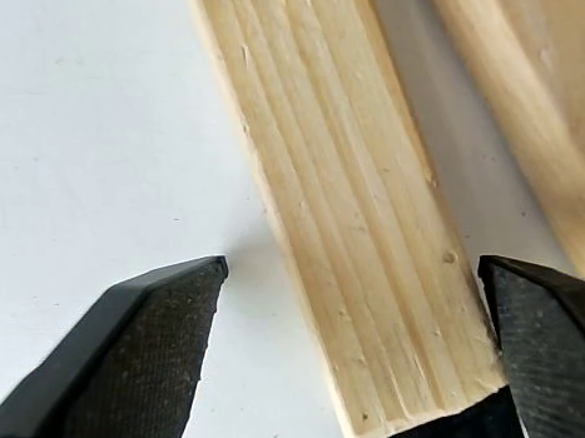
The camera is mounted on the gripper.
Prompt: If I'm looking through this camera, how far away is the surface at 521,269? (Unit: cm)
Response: 7.2

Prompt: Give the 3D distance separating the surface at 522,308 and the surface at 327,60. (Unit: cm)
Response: 7.3

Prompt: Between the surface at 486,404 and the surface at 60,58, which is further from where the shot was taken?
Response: surface at 60,58

